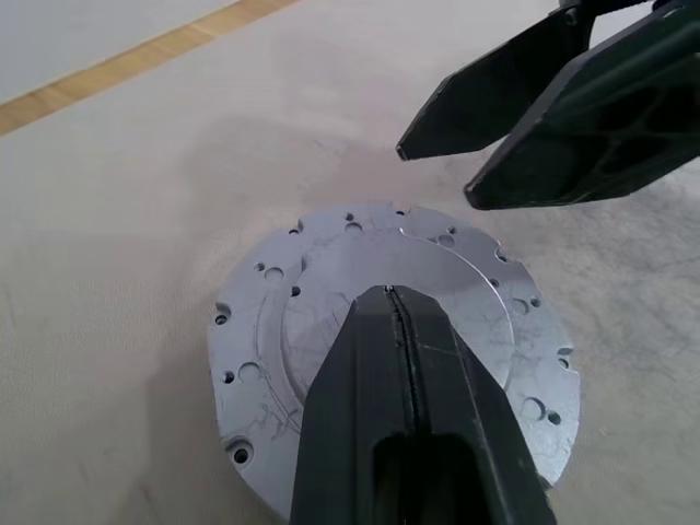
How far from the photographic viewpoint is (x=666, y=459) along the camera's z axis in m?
0.122

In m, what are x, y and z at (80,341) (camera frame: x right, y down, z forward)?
(-0.080, 0.023, 0.126)

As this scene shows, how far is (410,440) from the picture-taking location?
0.181 ft

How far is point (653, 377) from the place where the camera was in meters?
0.137

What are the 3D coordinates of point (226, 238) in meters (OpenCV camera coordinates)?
(-0.044, -0.009, 0.154)

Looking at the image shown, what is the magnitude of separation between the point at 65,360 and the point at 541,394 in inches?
5.10

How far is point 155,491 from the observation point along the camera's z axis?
0.105 metres

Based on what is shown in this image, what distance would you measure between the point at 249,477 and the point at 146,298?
0.077m

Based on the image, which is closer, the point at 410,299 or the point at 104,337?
the point at 410,299

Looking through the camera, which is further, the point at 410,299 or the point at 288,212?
the point at 288,212

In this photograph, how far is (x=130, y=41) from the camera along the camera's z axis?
0.722ft

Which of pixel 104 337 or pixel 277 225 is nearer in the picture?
pixel 104 337

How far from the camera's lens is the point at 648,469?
12.0cm

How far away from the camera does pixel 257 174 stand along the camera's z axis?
0.574 feet

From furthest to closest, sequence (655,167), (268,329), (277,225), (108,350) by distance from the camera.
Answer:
(277,225) > (108,350) > (268,329) > (655,167)

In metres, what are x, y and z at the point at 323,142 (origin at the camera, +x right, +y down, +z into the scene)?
(-0.011, -0.055, 0.192)

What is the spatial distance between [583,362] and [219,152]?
0.160 metres

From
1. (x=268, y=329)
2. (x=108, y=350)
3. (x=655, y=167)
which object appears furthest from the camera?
(x=108, y=350)

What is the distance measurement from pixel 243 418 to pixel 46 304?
8.5 cm

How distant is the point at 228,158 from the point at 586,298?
152 millimetres

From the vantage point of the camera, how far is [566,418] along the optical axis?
0.307 feet

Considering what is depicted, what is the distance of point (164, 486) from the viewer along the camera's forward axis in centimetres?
10.6

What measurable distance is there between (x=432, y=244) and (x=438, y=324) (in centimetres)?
5.0
